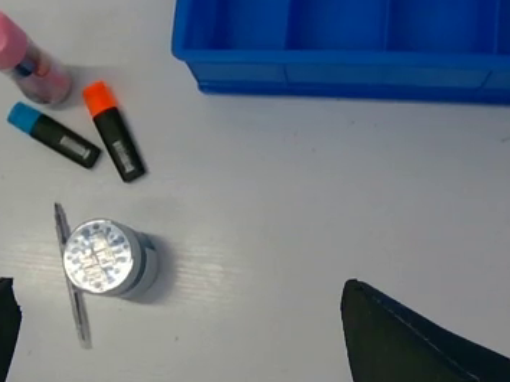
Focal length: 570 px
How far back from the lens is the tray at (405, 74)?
45.2 cm
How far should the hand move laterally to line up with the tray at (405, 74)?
Right: 16.9 cm
